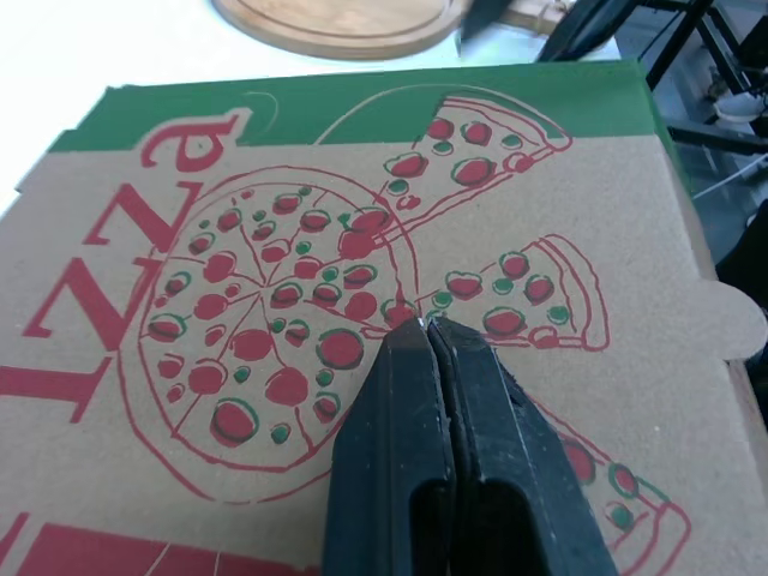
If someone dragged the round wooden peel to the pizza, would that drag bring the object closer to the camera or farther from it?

closer

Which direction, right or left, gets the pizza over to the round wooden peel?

left

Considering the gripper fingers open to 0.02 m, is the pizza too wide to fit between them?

Yes

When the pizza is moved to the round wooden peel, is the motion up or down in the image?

up

